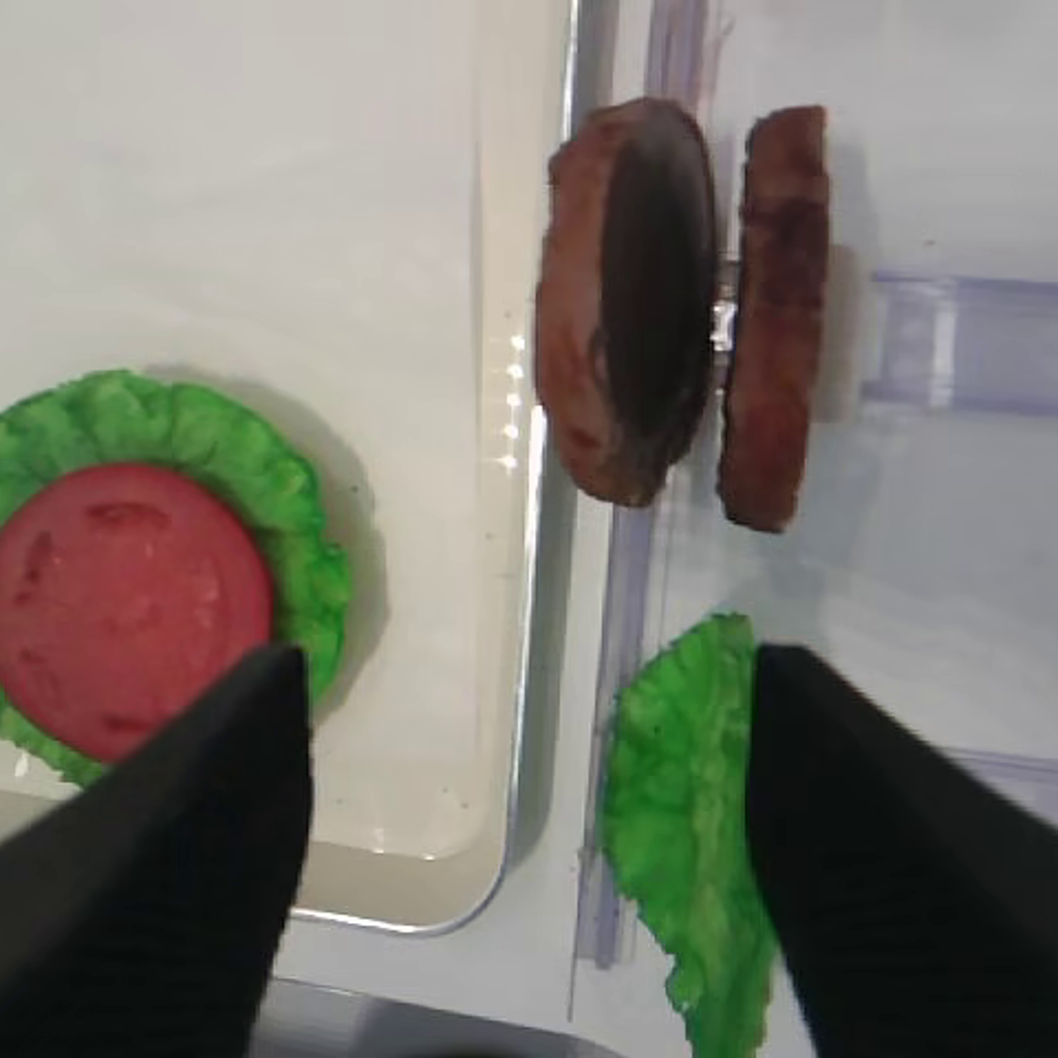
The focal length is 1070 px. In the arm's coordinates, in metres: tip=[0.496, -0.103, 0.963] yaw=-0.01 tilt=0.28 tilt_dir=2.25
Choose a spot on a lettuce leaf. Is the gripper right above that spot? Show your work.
Lettuce leaf: at (679, 759)
Spot straight below the gripper: (620, 524)
Gap right in the picture ≈ 0.014 m
Gap up in the picture ≈ -0.073 m
Picture right, in the arm's axes = (cos(yaw), sin(yaw)) = (cos(-0.01), sin(-0.01)) = (1.000, -0.010)
Picture up, in the arm's axes = (-sin(yaw), cos(yaw)) = (0.010, 1.000)
Move = gap right × picture right + gap up × picture up = 0.014 × (1.000, -0.010) + (-0.073) × (0.010, 1.000) = (0.013, -0.073) m
New position = tip + move = (0.496, -0.103) + (0.013, -0.073) = (0.509, -0.176) m
Distance to move = √(0.013² + (-0.073)²) = 0.074 m
Lined up (within 0.02 m)? 0.074 ≥ 0.02, so no
